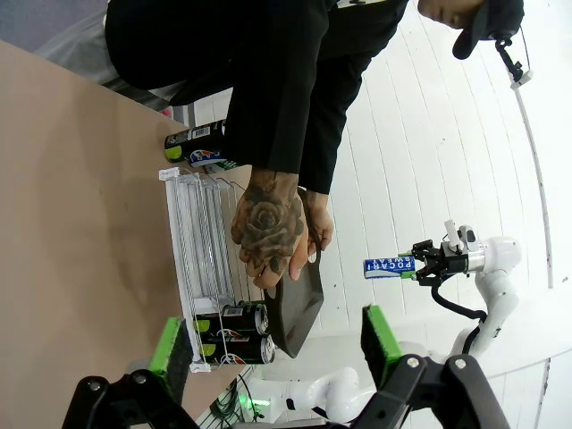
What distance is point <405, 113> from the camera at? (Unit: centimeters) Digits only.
203.0

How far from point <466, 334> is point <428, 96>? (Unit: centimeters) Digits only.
176.2

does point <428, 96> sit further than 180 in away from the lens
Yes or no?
No

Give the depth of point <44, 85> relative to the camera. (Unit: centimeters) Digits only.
30.3

